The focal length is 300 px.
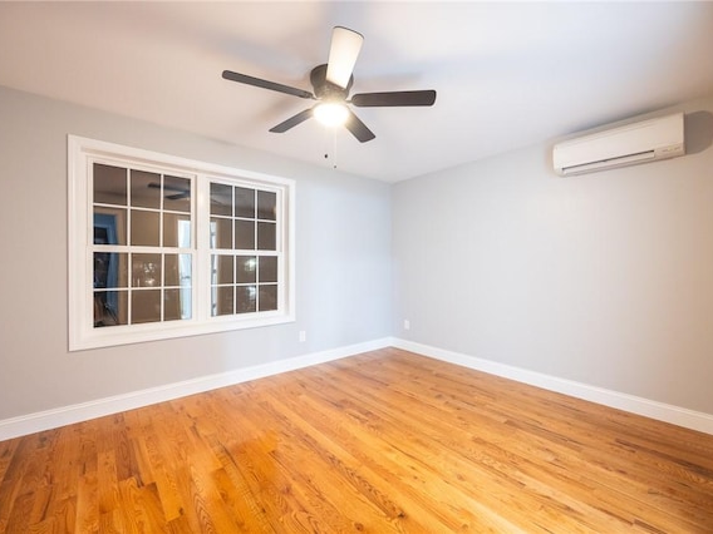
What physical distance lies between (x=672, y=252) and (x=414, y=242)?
2.57 m

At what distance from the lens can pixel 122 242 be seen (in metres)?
2.66

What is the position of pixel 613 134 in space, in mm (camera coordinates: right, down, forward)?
(2151, -1113, 2629)

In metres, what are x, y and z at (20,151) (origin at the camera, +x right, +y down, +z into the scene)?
(-2.48, -0.86, 2.16)

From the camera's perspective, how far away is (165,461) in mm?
1910

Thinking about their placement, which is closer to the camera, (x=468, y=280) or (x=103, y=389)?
(x=103, y=389)

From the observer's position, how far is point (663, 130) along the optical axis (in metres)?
2.41

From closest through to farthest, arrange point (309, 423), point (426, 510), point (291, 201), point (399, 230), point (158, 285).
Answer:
point (426, 510), point (309, 423), point (158, 285), point (291, 201), point (399, 230)

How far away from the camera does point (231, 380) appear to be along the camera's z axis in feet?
10.4

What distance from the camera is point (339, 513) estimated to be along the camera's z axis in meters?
1.55

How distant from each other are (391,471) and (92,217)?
303 centimetres

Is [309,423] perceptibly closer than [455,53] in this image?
No

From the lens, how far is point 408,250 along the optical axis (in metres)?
4.55

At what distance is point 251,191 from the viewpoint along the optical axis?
11.5 ft

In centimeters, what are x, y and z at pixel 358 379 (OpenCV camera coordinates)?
(1, 125, 337)

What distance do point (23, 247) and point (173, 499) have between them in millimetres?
2111

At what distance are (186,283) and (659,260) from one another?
4.25 m

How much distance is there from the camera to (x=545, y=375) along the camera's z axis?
3.20 m

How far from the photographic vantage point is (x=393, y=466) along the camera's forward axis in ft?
6.32

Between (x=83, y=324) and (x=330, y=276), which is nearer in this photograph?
(x=83, y=324)

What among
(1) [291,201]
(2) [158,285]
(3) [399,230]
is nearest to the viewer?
(2) [158,285]

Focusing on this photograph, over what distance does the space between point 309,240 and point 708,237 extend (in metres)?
3.56

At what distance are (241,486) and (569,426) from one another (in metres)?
2.44
